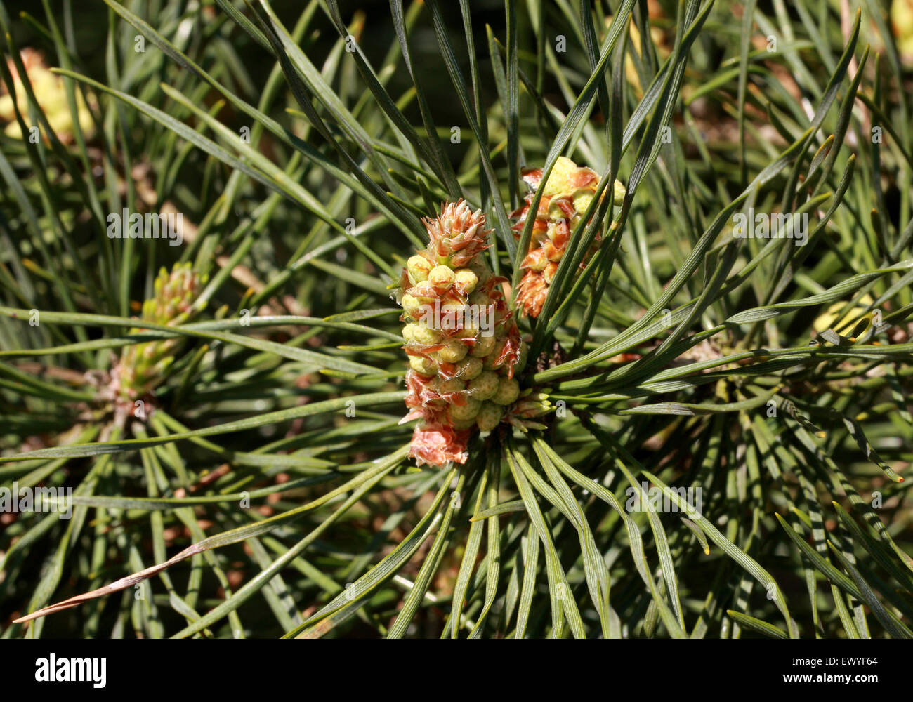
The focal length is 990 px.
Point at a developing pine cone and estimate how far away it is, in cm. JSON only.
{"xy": [456, 339], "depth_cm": 11.6}
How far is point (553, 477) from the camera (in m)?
0.121
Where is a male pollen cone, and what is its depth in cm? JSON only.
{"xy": [554, 225], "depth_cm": 12.5}
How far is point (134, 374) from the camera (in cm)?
16.1
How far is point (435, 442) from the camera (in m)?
0.126
